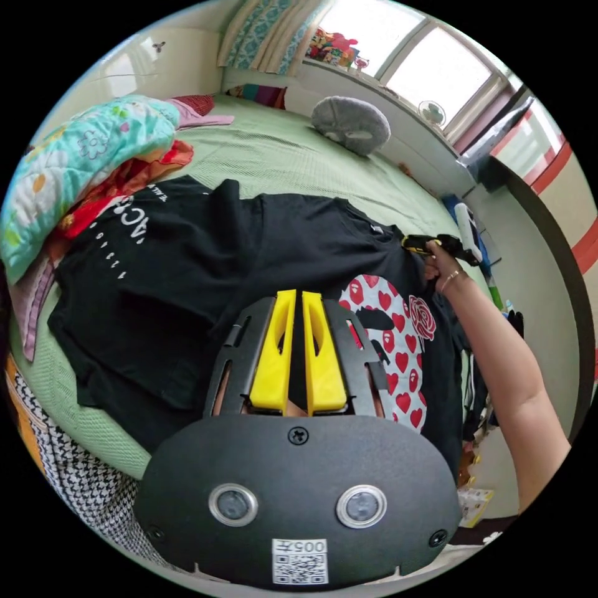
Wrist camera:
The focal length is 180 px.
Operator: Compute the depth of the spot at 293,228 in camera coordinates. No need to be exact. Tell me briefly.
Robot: Somewhere near 0.27 m.
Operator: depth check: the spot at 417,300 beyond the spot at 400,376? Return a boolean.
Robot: True
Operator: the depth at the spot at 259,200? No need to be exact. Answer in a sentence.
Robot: It's about 0.27 m away.
